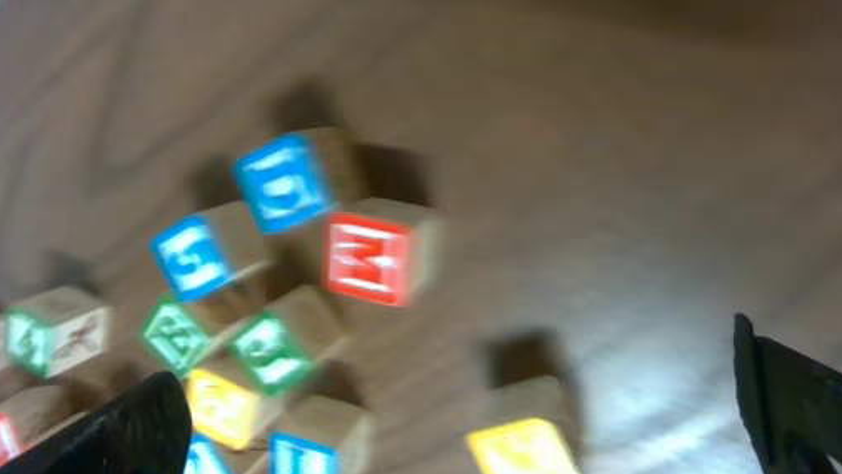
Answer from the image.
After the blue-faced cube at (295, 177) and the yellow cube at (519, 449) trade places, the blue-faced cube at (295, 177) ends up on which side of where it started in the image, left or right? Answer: Right
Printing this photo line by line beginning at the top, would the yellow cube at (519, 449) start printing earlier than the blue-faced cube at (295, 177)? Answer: No
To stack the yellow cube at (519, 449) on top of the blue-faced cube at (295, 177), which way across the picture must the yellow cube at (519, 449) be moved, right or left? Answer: Left
